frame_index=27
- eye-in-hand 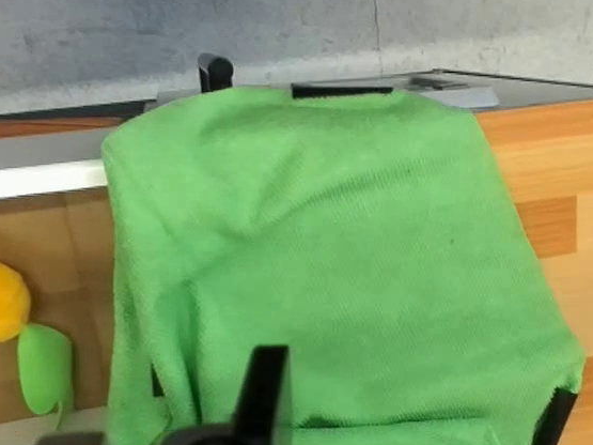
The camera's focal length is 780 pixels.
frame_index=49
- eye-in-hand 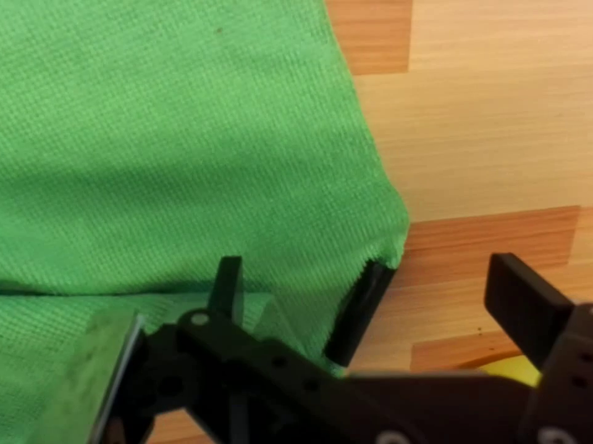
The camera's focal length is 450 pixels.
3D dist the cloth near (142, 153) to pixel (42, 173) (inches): 1.3
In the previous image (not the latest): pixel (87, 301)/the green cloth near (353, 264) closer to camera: green cloth near (353, 264)
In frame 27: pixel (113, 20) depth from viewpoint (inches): 36.0
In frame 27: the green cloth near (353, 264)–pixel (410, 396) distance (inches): 2.9
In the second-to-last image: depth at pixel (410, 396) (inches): 15.2
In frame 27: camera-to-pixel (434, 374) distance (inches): 15.3
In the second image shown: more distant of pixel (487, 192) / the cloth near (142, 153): pixel (487, 192)
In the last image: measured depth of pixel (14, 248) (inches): 6.4
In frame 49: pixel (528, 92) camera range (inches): 7.2
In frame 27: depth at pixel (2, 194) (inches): 14.9
